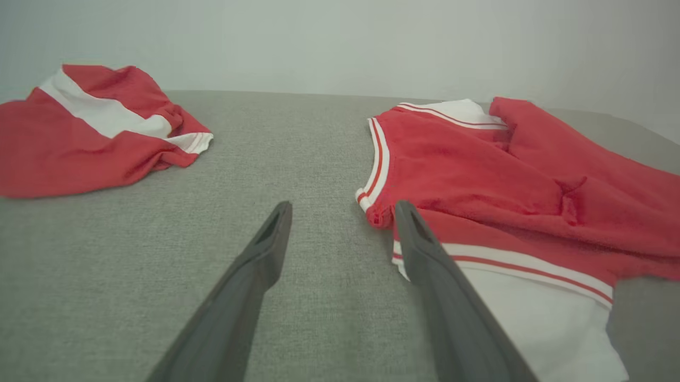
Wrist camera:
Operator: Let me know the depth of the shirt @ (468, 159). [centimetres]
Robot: 24.8 centimetres
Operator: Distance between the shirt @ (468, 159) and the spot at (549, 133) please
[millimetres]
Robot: 92 millimetres
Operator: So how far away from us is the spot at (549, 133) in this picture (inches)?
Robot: 9.9 inches
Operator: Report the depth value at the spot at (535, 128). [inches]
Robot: 10.1 inches
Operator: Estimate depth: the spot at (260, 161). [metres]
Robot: 0.249 metres
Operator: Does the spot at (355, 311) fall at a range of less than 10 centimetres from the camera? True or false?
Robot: False
